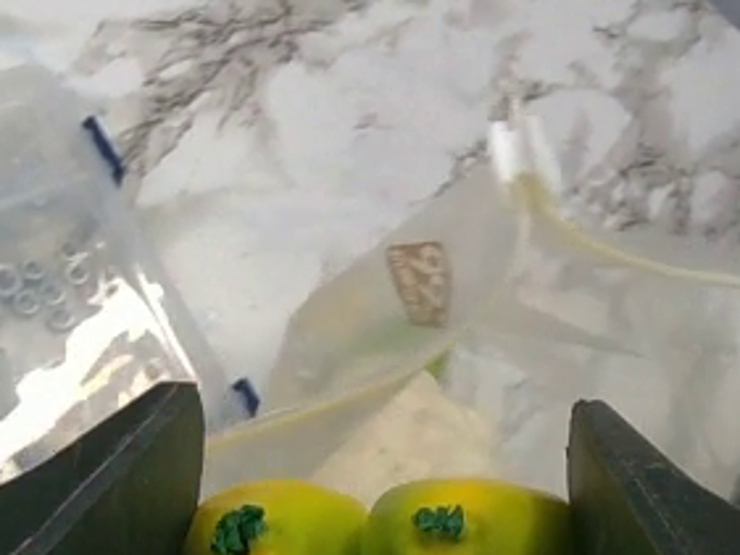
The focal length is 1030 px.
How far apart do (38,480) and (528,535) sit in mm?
56

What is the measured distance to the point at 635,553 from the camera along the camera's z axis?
0.097 metres

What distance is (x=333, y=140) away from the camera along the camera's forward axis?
49.2 cm

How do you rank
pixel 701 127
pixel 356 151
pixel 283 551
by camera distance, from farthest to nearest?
pixel 701 127 > pixel 356 151 > pixel 283 551

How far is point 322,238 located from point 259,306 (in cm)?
4.7

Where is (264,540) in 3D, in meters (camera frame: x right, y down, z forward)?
(-0.013, 0.032, 0.126)

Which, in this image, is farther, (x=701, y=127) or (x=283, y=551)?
(x=701, y=127)

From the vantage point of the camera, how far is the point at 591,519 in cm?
12.2

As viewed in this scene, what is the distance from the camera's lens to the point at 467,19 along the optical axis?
552mm

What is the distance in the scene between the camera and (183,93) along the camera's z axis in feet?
1.546

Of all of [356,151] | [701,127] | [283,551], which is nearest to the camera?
[283,551]

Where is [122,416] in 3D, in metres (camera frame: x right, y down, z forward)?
(-0.031, 0.018, 0.132)

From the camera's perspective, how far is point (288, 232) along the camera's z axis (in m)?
0.465

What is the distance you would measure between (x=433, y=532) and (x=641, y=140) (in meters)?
0.480

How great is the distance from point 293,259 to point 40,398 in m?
0.125

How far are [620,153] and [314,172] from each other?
18.0cm

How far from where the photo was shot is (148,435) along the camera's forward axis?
12.4 cm

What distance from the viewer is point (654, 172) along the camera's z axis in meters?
0.563

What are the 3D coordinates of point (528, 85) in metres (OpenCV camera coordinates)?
(0.085, -0.103, 0.551)

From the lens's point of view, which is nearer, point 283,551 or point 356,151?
point 283,551

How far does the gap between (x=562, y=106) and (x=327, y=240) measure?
6.56 inches

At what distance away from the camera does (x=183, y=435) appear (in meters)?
0.137
